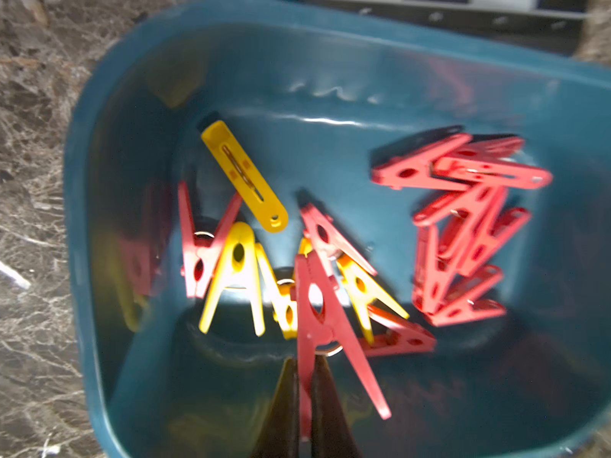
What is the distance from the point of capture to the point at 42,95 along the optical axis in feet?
0.37

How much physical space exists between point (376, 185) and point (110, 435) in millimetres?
153

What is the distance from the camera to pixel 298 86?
110 millimetres

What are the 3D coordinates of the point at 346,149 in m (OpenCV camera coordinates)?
(0.023, -0.041, 0.141)

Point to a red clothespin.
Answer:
(320,317)

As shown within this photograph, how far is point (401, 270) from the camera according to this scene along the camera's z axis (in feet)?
0.55

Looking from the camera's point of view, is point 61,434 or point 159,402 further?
point 61,434

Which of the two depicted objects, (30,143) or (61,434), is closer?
(30,143)

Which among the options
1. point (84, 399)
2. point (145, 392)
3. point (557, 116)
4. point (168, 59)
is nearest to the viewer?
point (168, 59)

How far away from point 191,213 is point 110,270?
0.164 feet

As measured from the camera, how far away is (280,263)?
150 millimetres

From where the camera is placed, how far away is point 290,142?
135 millimetres

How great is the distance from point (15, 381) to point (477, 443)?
24.9cm

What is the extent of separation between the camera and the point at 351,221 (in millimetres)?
153

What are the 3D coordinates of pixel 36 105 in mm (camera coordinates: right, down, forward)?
(-123, -53, 113)

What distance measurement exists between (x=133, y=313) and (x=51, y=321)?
0.08 meters

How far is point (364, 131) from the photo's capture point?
14.1cm

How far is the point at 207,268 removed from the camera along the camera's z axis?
0.13m
